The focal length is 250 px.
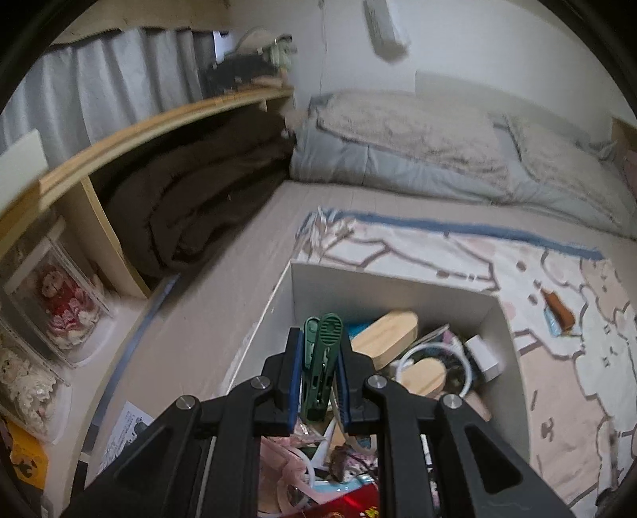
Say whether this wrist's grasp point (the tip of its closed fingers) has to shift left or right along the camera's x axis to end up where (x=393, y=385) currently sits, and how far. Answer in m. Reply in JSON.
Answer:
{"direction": "right", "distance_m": 0.027}

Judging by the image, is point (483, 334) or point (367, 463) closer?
point (367, 463)

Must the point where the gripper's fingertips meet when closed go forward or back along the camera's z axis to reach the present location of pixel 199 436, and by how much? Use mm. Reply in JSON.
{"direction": "back", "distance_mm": 72}

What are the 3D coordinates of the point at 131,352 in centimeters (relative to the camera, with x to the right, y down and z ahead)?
(-31.8, 13.5, 31.8)

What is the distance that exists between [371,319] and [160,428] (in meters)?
0.275

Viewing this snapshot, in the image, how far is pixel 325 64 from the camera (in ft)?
2.607

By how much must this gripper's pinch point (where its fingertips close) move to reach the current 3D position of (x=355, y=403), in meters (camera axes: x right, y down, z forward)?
(0.013, 0.007, -0.061)

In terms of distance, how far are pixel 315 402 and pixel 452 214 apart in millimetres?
654

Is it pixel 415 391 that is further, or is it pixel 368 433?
pixel 415 391

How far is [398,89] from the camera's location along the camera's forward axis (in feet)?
2.663

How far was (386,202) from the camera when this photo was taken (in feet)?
2.101

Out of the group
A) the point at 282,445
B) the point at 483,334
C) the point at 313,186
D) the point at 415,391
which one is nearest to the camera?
the point at 282,445

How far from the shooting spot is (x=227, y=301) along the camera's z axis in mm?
397

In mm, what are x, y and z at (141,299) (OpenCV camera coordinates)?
(-322, 46, 367)

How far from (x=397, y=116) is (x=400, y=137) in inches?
3.61

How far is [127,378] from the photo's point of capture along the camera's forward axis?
27.9 cm

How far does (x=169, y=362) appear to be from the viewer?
30.6cm

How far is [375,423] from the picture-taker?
65 millimetres

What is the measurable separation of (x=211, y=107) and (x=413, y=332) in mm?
612

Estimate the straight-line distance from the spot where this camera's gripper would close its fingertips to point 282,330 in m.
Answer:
0.152

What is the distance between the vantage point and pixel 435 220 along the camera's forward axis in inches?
20.22

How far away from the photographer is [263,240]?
52.1 cm

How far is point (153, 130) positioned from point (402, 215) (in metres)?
0.592

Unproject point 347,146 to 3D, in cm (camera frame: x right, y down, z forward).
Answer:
(9.2, -37.5, 64.6)

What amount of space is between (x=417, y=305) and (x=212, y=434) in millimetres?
262

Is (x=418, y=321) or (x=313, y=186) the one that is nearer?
(x=418, y=321)

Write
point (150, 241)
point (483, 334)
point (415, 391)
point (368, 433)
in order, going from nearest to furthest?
point (368, 433)
point (415, 391)
point (483, 334)
point (150, 241)
